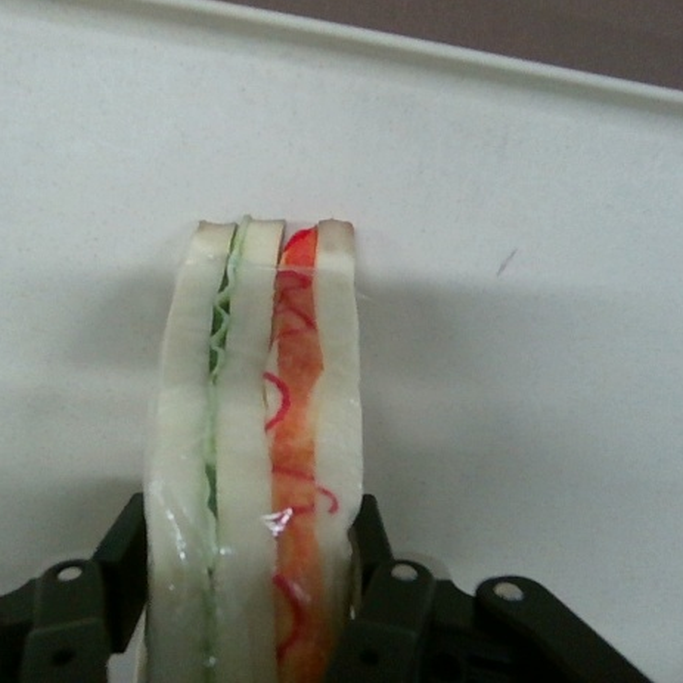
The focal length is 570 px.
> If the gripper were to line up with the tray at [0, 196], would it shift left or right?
left
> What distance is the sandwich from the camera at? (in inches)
5.3 inches
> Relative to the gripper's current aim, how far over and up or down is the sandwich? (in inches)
right: 0.1 inches, then up: 1.5 inches
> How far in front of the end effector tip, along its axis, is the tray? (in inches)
0.6 inches
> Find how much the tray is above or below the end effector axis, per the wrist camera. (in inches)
up: 3.6 inches
